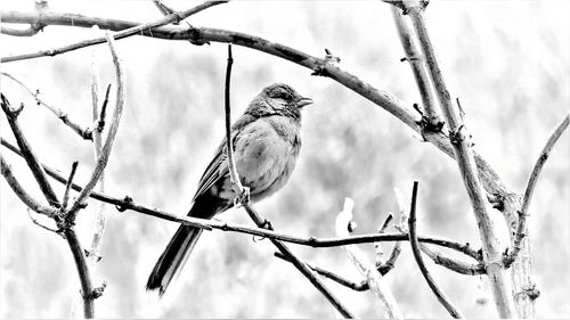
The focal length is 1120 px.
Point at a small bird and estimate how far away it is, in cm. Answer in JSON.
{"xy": [253, 167], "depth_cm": 70.4}
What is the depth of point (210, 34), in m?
0.506
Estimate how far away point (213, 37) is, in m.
0.505
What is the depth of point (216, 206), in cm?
71.9
